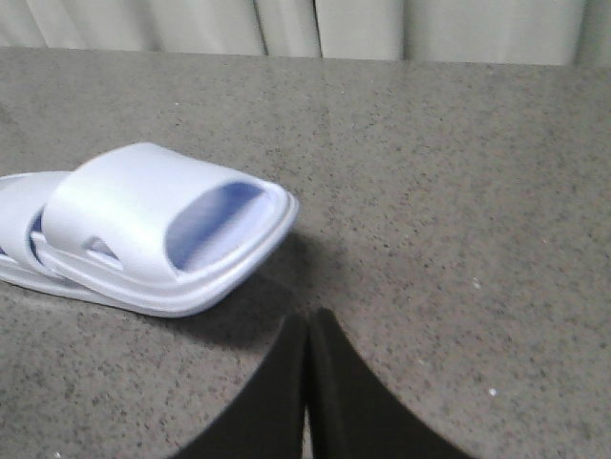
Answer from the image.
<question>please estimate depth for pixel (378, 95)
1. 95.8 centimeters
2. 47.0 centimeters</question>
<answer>2. 47.0 centimeters</answer>
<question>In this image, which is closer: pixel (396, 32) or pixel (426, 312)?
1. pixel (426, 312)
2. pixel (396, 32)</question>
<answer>1. pixel (426, 312)</answer>
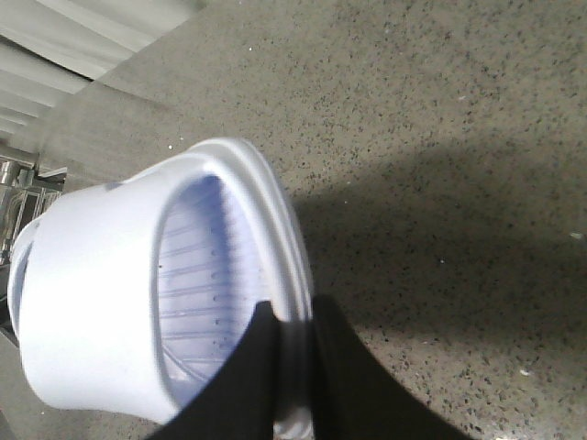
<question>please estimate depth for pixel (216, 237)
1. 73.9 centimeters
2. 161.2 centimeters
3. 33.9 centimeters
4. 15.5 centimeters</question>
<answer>4. 15.5 centimeters</answer>
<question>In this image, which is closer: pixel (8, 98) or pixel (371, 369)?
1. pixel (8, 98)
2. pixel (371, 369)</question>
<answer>2. pixel (371, 369)</answer>
